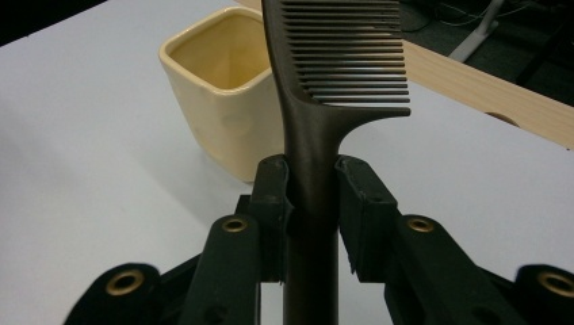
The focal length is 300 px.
### How far into the scene is point x=442, y=53, counting from the camera? In cm, please. A rough figure will do. Digits only.
136

### From where this photo was taken, how far away is point x=217, y=209? In cm, please. A rough figure will do. Digits only.
25

### Which is nearer in depth, point x=443, y=106 or the comb?
comb

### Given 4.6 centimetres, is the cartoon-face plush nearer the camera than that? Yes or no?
Not found.

